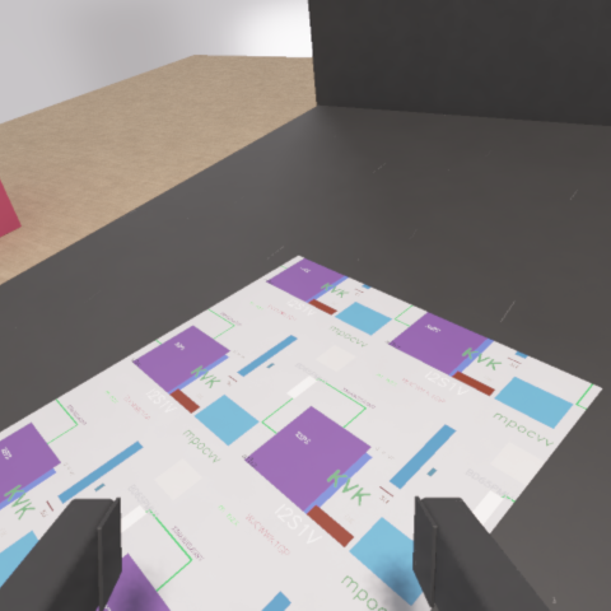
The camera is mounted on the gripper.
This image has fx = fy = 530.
The lateral and vertical move bringing the gripper in line with the spot at pixel 329,362 is 33 mm right and 16 mm up.
Along the camera's viewing axis, the sheet of paper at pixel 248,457 is 246 mm out.
The TCP reaches the spot at pixel 201,182 after a tool-frame translation of 67 mm left, 146 mm up and 401 mm forward.
Counting only the direction the gripper points, the spot at pixel 329,362 is ahead of the jaw tips by 152 mm.
